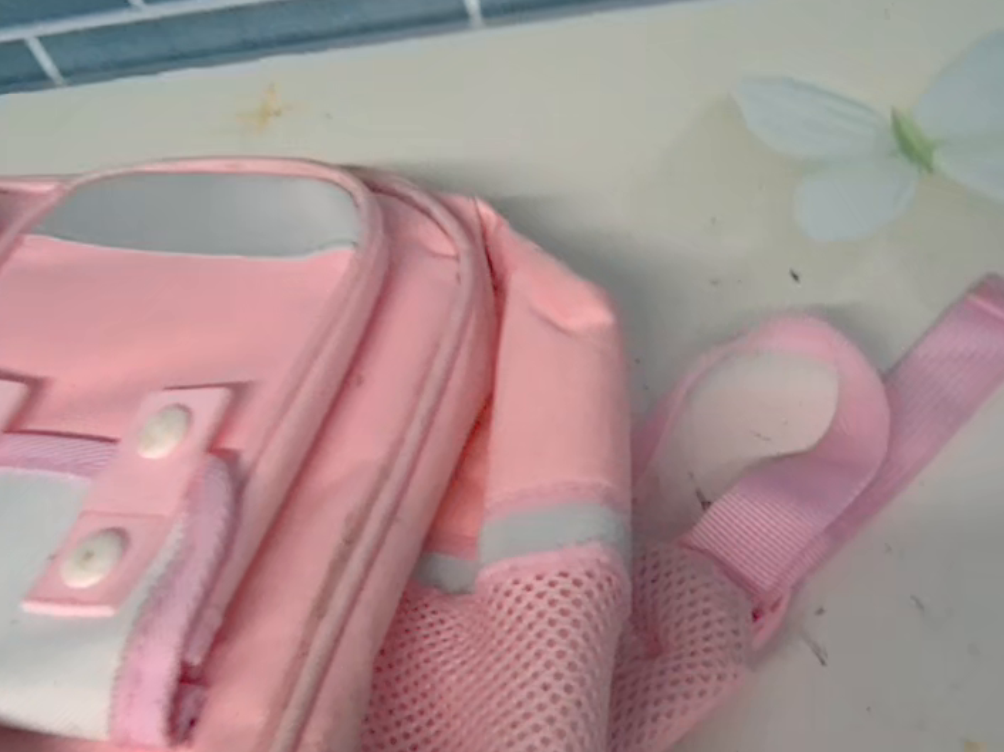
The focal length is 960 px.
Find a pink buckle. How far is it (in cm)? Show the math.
Position in the image: (137, 502)
Edges: (68, 614), (203, 387)
Size in pixels = √((203 - 68)² + (614 - 387)²) = 264 px
Physical size ≈ 5.9 cm
Distance = focal length · physical size / size in pixels = 960 · 5.9 / 264 = 21.5 cm
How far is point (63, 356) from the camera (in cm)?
25.3
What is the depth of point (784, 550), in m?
0.257
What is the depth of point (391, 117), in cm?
38.7
